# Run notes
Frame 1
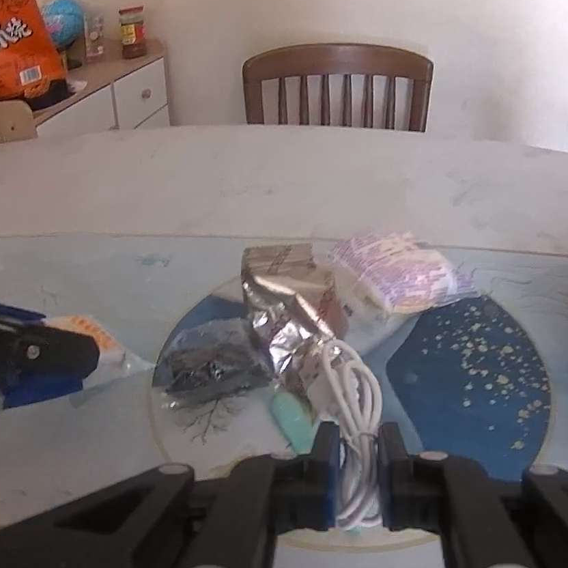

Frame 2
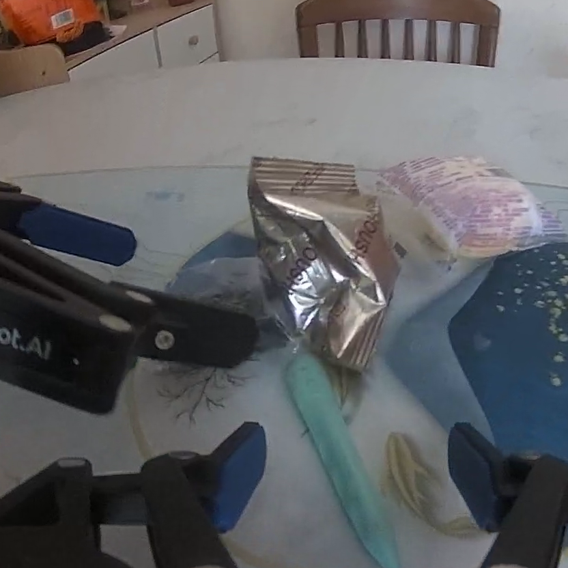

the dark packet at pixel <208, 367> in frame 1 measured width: 4.5 cm
